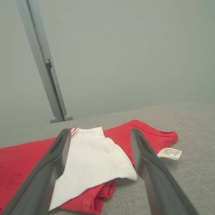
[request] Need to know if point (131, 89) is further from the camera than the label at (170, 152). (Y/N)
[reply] Y
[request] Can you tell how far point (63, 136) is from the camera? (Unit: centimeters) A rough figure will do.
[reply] 9 centimeters
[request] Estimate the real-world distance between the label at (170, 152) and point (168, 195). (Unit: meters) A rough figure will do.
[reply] 0.17 meters
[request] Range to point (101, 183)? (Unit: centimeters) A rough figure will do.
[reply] 17 centimeters
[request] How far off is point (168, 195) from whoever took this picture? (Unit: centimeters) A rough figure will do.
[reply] 6 centimeters
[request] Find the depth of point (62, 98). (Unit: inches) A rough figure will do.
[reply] 26 inches
